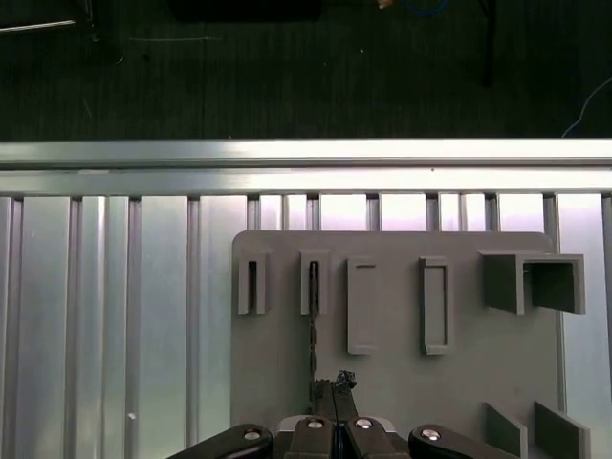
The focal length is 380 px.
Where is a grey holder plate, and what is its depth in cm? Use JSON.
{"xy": [430, 315], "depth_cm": 23.1}
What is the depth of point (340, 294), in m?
0.240
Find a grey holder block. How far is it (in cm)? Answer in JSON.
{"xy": [564, 439], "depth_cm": 21.1}
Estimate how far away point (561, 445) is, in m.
0.213
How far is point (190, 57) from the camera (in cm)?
109.1
